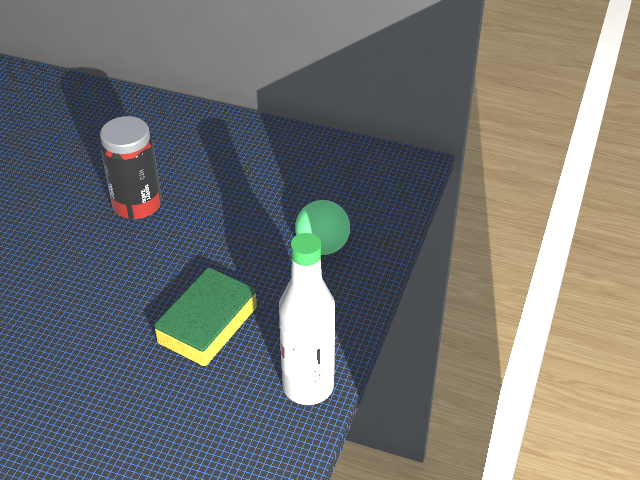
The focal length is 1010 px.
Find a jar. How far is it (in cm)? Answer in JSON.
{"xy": [130, 167], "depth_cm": 129.6}
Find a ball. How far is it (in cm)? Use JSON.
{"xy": [324, 224], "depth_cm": 127.0}
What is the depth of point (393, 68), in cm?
140.8
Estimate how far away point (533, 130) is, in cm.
279.8
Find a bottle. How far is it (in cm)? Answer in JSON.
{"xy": [307, 326], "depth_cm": 105.4}
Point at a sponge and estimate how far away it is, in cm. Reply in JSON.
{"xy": [206, 316], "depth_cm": 120.2}
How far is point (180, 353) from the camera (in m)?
1.200
